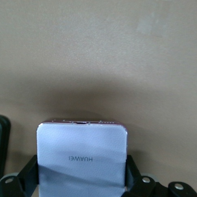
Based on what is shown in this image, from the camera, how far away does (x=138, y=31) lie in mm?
138

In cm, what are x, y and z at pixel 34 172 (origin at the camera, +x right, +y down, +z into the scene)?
(-5.4, 6.3, 13.1)

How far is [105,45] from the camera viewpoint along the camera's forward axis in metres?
0.141

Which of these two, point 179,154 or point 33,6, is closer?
point 33,6

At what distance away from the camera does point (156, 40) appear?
139mm

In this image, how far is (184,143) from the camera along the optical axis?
156 millimetres

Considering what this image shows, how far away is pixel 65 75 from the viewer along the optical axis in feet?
0.479

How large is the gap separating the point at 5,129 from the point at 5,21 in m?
0.098

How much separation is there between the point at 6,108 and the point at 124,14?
140 millimetres

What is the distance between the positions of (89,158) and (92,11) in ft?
0.427

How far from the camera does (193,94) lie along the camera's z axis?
0.484 feet

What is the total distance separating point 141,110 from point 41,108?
0.095 meters

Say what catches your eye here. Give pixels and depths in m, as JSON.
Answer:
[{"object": "lavender-white phone", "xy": [82, 158], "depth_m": 0.144}]

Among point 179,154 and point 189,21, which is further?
point 179,154

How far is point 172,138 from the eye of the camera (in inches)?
6.11

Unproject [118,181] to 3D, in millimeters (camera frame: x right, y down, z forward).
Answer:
(19, 77, 146)

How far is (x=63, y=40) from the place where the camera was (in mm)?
141
